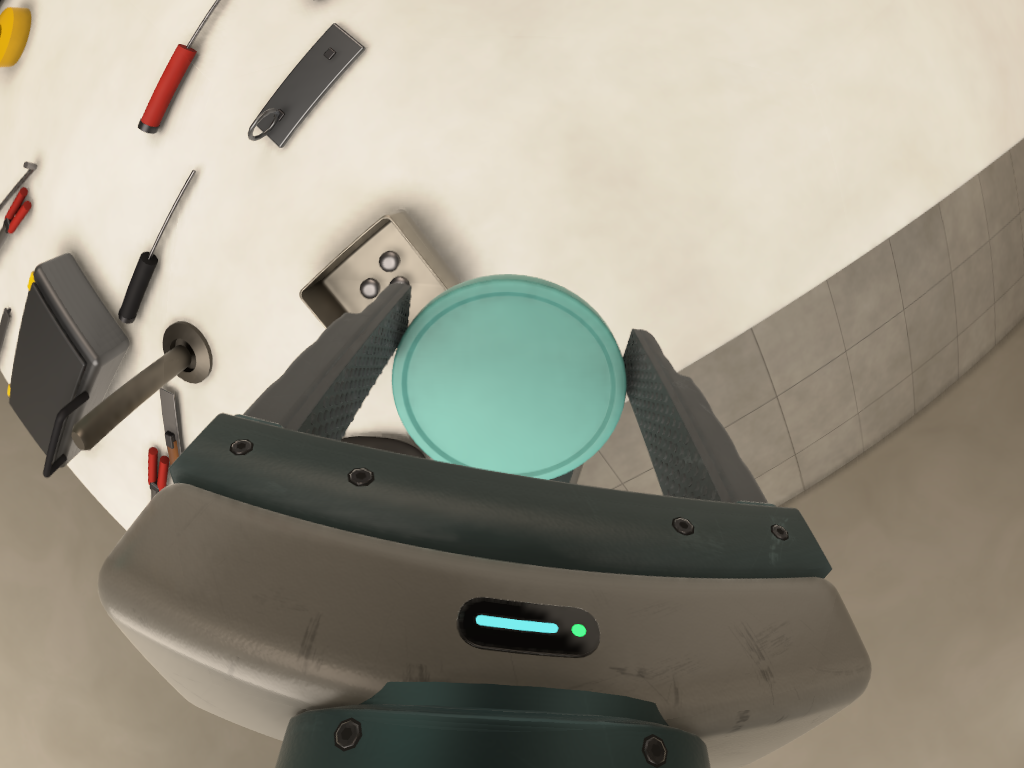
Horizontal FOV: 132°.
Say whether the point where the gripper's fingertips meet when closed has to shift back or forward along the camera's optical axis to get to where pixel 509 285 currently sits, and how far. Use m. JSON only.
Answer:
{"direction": "back", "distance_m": 0.038}

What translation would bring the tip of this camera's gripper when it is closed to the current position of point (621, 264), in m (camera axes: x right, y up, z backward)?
(0.120, 0.108, -0.269)

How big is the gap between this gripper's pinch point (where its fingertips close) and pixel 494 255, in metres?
0.294

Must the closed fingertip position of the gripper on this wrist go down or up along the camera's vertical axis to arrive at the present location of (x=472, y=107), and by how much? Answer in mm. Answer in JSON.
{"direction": "up", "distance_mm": 262}

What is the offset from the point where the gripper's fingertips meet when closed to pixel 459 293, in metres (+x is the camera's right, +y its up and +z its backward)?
(-0.024, 0.009, 0.036)

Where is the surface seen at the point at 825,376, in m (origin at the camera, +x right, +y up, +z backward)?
(1.123, 0.027, -1.314)

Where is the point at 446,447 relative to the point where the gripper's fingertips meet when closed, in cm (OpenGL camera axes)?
(-3.5, -5.6, -0.3)

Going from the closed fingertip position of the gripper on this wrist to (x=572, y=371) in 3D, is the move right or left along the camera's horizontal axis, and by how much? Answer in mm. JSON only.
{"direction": "right", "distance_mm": 23}

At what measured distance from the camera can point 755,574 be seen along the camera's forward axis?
0.220 ft

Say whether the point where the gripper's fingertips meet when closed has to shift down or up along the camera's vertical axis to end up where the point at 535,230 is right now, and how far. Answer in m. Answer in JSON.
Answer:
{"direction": "up", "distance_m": 0.141}

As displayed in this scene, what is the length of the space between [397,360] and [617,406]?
0.098 meters

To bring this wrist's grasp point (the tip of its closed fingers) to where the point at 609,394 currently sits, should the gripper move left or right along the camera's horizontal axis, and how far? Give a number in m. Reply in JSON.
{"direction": "right", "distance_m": 0.040}

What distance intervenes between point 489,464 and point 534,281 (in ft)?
0.305

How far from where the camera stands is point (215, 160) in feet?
1.365

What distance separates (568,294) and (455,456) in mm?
95

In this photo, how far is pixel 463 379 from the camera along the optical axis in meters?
0.191

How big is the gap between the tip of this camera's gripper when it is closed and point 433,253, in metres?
0.287

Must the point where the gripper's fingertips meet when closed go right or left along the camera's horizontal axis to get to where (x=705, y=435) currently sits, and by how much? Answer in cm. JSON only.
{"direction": "right", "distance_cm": 5.6}

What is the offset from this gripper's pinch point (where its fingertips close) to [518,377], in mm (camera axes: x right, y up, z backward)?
(0, -23, 17)

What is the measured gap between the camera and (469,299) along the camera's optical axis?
0.172 meters
